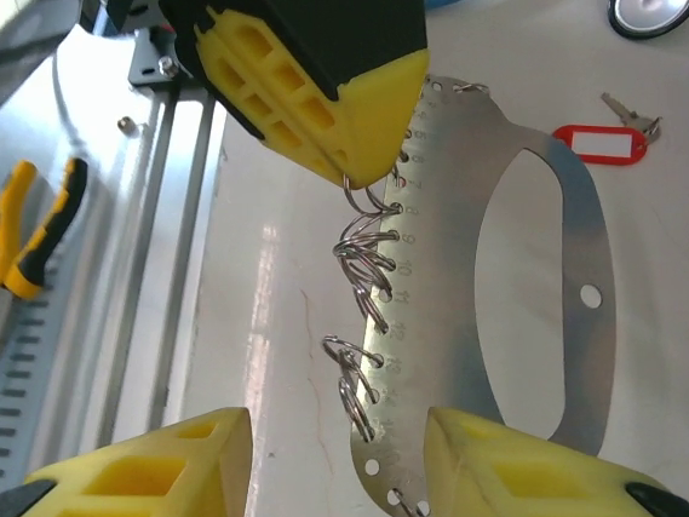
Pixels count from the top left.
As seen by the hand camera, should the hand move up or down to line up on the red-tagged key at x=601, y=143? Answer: Up.
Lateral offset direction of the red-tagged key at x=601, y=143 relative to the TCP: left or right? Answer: Right.
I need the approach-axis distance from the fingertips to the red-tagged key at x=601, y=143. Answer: Approximately 19.7 centimetres.
